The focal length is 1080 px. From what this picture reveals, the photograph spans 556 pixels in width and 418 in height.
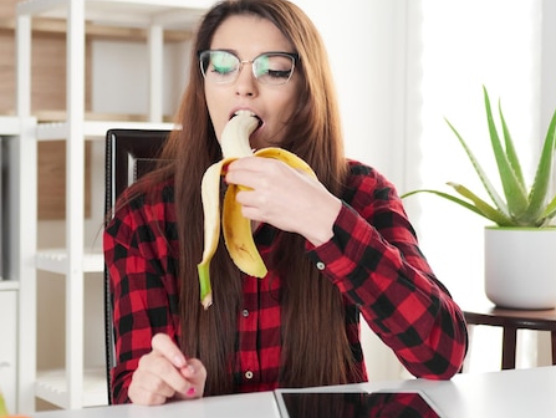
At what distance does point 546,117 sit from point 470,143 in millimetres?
286

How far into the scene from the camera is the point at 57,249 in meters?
3.20

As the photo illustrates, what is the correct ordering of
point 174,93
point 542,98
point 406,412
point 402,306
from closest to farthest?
point 406,412 → point 402,306 → point 542,98 → point 174,93

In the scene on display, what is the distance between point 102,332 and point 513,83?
4.93 ft

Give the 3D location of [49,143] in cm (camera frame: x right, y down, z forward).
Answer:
(-73, -21, 343)

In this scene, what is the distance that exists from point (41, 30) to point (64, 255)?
0.82 meters

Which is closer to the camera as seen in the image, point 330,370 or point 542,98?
point 330,370

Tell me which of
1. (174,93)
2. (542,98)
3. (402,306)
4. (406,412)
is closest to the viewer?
(406,412)

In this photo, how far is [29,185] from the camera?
118 inches

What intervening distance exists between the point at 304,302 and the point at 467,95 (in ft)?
5.33

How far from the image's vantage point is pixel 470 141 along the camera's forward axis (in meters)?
3.18

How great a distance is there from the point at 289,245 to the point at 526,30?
1.50 m

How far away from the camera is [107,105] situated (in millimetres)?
3507

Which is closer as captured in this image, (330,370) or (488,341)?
(330,370)

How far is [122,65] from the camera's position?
3.53 meters

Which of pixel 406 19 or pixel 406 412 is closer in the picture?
pixel 406 412

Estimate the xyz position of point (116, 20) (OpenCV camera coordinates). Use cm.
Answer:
(-50, -59, 334)

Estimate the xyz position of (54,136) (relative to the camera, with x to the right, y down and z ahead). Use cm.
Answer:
(-61, -20, 291)

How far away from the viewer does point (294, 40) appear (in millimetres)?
1769

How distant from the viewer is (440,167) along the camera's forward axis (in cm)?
328

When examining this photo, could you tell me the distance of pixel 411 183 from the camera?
3.39 meters

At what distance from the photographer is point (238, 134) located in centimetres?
161

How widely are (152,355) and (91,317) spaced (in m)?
2.15
